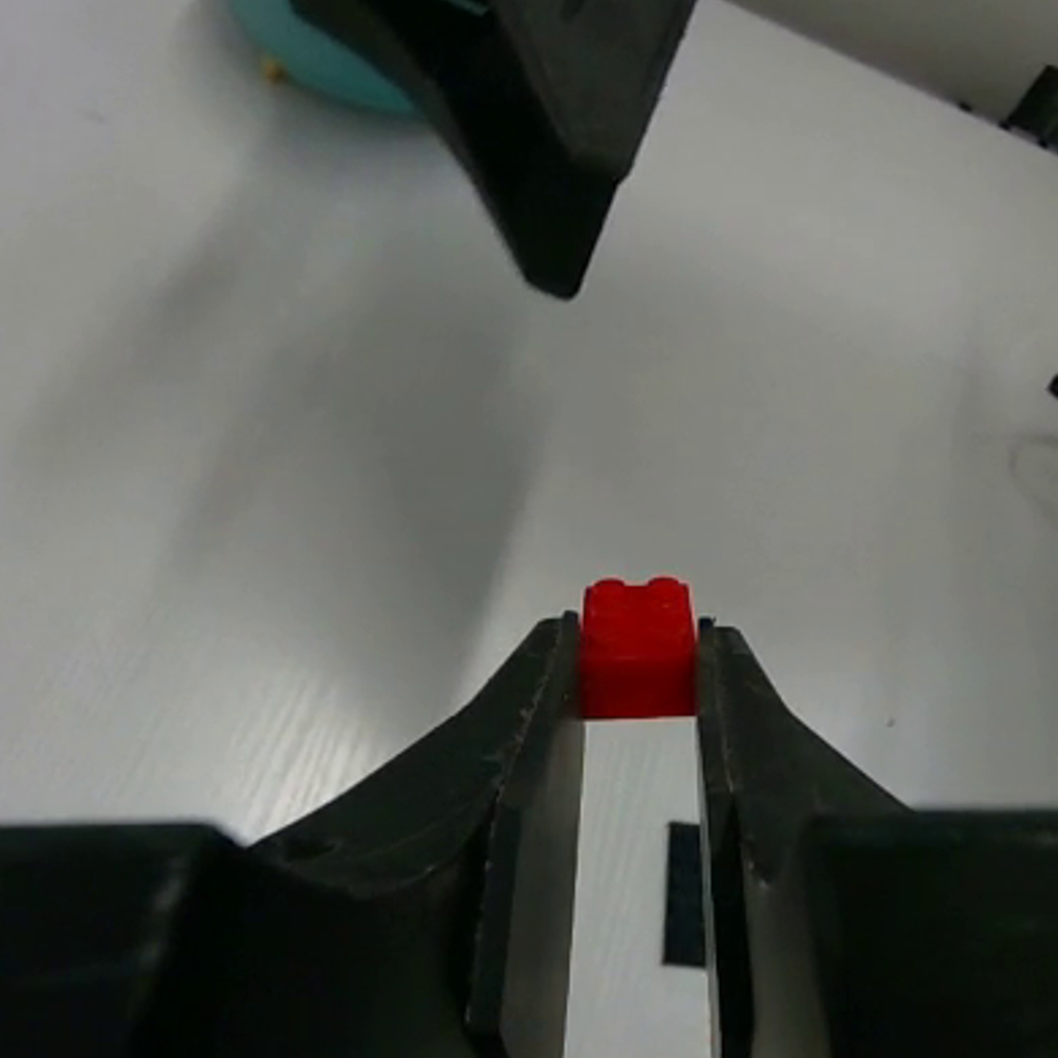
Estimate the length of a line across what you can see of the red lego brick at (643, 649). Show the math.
Physical size ≈ 1.5 cm
Edge pixels: (579, 649), (695, 649)
Size in pixels = 695 - 579 = 116 px
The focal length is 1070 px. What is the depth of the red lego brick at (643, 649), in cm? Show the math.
Distance from the camera = focal length * physical size / size in pixels = 1070 * 1.5 / 116 = 13.8 cm
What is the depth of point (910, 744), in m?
0.424
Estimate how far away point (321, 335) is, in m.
0.422
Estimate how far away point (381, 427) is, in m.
0.412
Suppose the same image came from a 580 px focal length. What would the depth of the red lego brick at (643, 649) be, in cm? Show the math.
Distance from the camera = focal length * physical size / size in pixels = 580 * 1.5 / 116 = 7.5 cm
